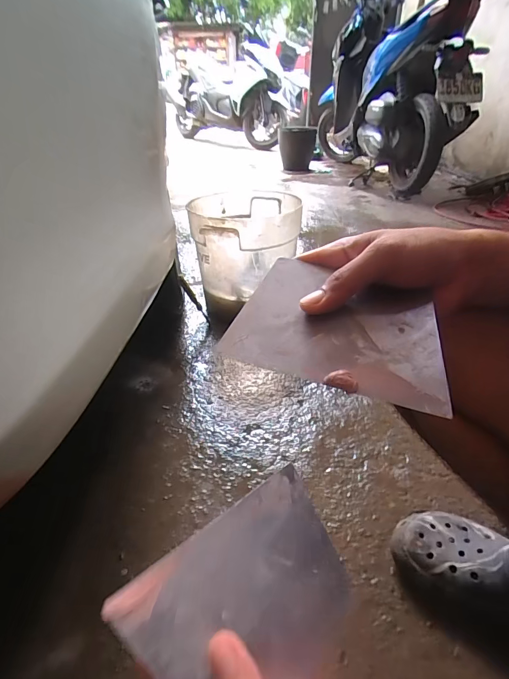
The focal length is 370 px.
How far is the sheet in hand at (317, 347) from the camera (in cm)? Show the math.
Endpoints: (216, 345), (452, 410)
Physical span ≈ 16.8 cm
Span in the image = √((452 - 216)² + (410 - 345)²) = 245 px
Depth = focal length · physical span / span in the image = 370 · 16.8 / 245 = 25.4 cm
